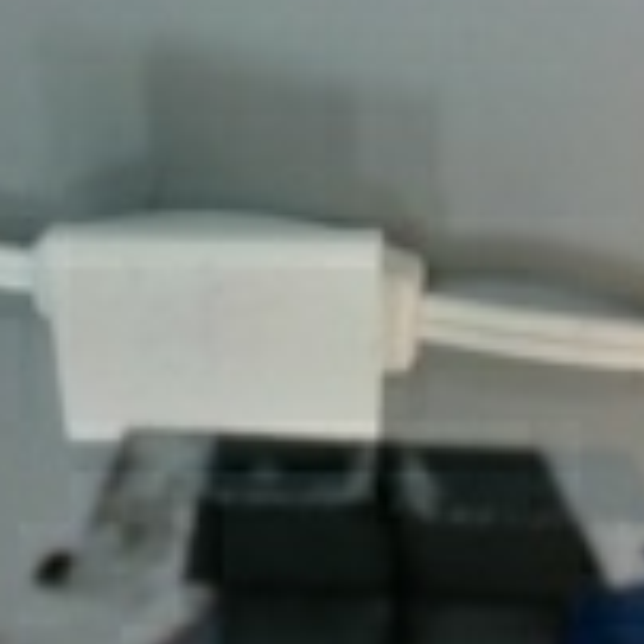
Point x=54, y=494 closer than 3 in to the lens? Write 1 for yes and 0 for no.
0
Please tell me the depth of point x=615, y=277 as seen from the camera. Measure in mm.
140 mm
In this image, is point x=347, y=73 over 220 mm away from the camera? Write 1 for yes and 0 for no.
0
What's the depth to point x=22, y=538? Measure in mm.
180 mm
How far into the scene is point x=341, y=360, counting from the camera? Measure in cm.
12.4 cm
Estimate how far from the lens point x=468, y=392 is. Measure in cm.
15.3 cm
